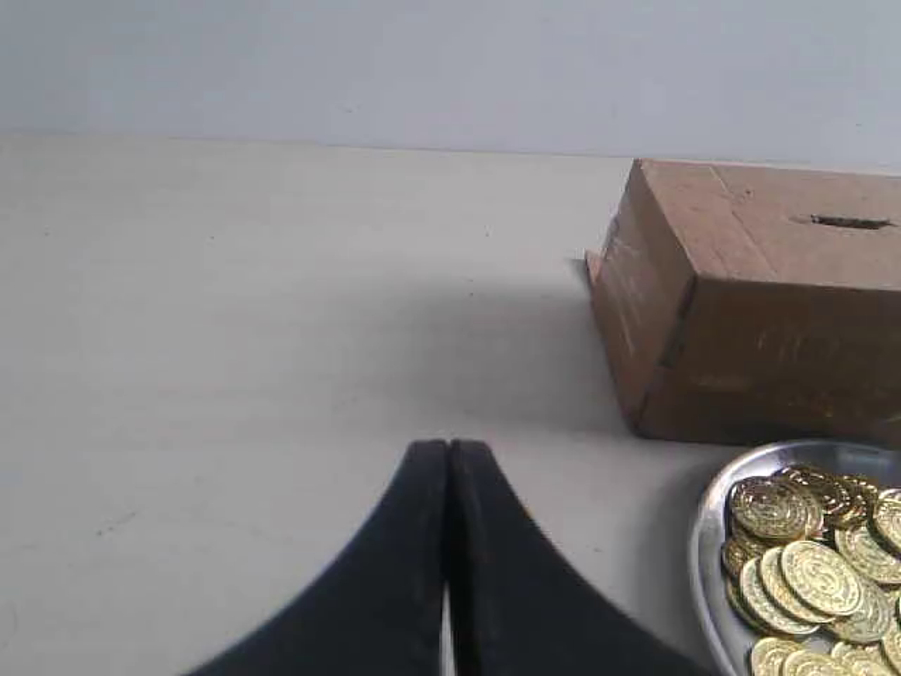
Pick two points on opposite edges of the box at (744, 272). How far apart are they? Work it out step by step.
True size ~ 16.2 cm
Endpoints: (743, 442), (746, 166)
Size in pixels = sqrt((746 - 743)**2 + (442 - 166)**2) = 276 px
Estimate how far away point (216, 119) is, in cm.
65.2
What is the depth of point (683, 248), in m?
0.33
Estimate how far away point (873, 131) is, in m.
0.69
